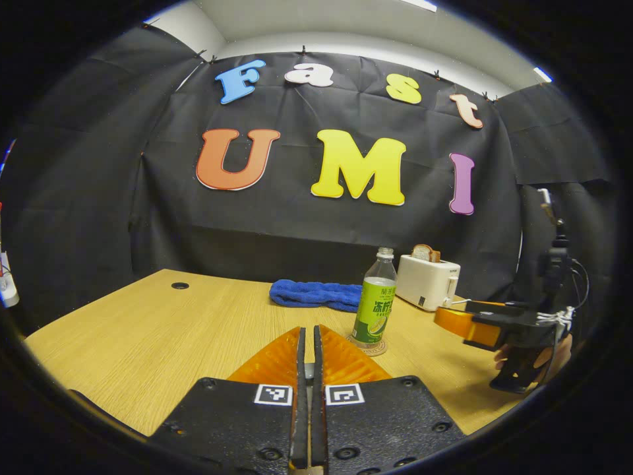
Prompt: Is it the spot at pixel (153, 346) or the spot at pixel (233, 266) that's farther from the camera? Reply in plain English.
Response: I think the spot at pixel (233, 266).

Prompt: How far is the spot at pixel (283, 307) from me, looking through this camera? Reply in plain English.
Response: The spot at pixel (283, 307) sits about 0.478 metres away.

Prompt: does the camera sit more than 0.3 metres from the spot at pixel (285, 249)
Response: Yes.

Prompt: Find out if the spot at pixel (391, 329) is farther than 0.2 metres from the camera
Response: Yes.

Prompt: which is deeper the spot at pixel (435, 371) or the spot at pixel (256, 92)
Reply in plain English.
Response: The spot at pixel (256, 92) is more distant.

Prompt: Estimate the real-world distance between the spot at pixel (285, 249) and the spot at pixel (391, 329). Reply in plain English.
Response: ~0.413 metres

Prompt: how far is it the spot at pixel (153, 346) to the spot at pixel (435, 371)
Reply in plain English.
Response: Best guess: 0.450 metres.

Prompt: distance from the spot at pixel (233, 266) to the spot at pixel (283, 307)? Reply in plain English.
Response: Roughly 0.272 metres in a straight line.

